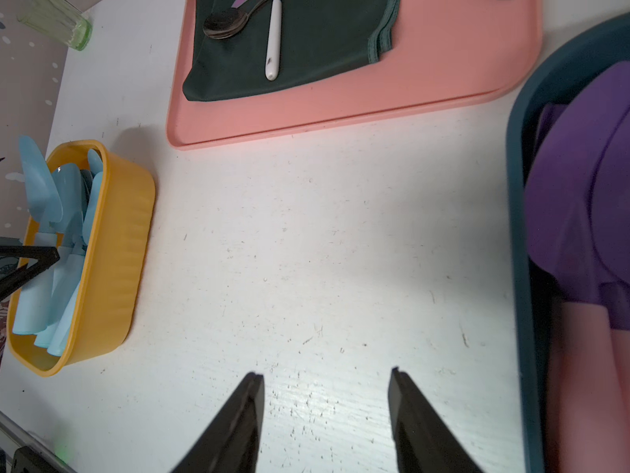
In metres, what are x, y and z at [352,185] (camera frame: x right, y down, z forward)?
(0.033, -0.042, 0.228)

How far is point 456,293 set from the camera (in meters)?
0.183

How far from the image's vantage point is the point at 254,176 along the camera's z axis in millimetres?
280

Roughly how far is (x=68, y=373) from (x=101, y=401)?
0.090 m

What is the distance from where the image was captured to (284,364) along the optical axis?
0.236 metres

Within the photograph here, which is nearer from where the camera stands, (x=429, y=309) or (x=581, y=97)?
(x=581, y=97)

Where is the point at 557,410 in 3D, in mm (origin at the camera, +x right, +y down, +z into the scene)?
(118, 79, 126)

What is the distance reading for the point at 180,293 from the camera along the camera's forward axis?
307 millimetres

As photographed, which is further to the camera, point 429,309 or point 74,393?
point 74,393

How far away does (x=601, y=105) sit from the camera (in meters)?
0.128

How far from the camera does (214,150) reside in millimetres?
314

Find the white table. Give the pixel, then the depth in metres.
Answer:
(312, 245), 0.238 metres

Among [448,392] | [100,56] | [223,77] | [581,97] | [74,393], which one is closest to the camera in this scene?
[581,97]

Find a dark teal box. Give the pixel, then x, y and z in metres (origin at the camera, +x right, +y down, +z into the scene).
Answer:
(516, 229), at (0.091, -0.003, 0.117)

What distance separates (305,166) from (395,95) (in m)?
0.096

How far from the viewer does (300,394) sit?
0.225 metres

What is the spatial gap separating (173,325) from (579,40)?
0.381 metres

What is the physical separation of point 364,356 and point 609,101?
0.201 m

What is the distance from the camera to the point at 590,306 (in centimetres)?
12.3
